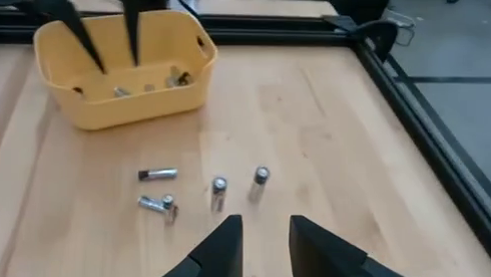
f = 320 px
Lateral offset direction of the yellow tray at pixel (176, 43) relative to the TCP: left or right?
Left.
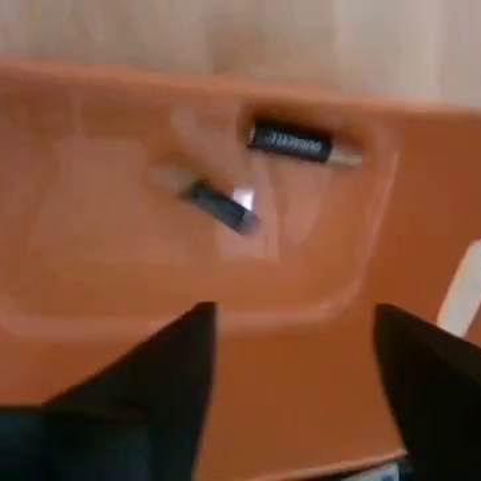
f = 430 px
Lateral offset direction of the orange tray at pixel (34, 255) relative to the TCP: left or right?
Left.
